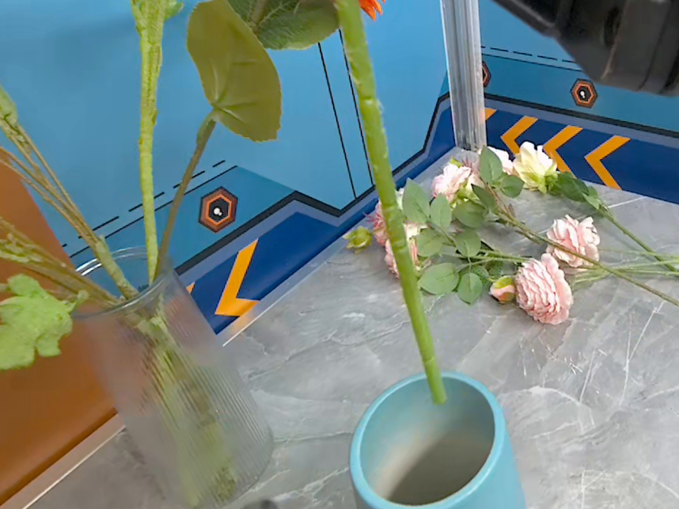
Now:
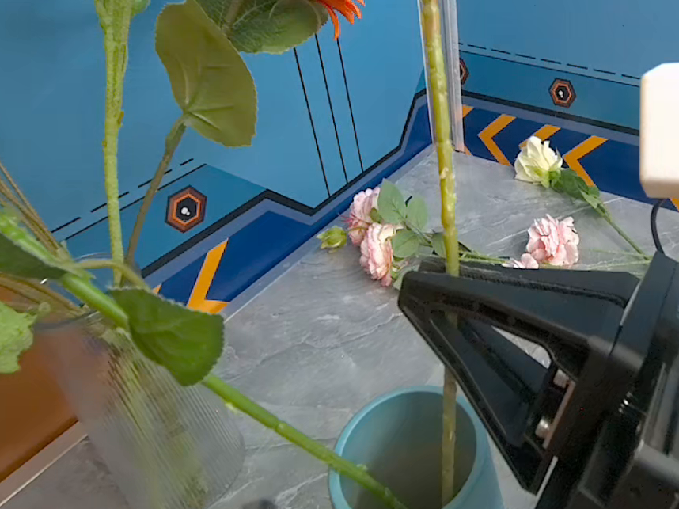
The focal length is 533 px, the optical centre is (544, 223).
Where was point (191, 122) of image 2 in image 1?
[220, 117]
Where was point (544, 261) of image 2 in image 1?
[564, 262]
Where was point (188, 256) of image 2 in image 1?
[220, 255]
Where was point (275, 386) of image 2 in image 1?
[302, 382]
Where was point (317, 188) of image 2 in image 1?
[344, 190]
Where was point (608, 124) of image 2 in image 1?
[631, 124]
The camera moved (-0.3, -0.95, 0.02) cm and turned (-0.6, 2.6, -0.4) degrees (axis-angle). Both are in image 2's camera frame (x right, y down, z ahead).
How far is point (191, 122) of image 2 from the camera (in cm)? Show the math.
In image 1: (220, 117)
Lens distortion: small, but non-square pixels can throw off triangulation
Depth ≈ 32.0 cm
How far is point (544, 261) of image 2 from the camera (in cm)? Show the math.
In image 1: (564, 262)
Lens distortion: small
With the camera's turn undone = (564, 262) rotated by (0.6, -2.6, 0.4) degrees = (540, 256)
Parallax in y = 256 - 261 = -5 px, too small to triangulate
Depth ≈ 66.0 cm
